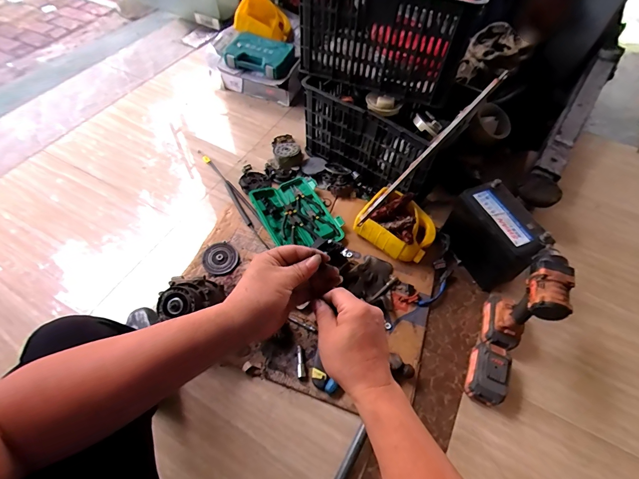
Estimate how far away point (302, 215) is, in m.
1.026
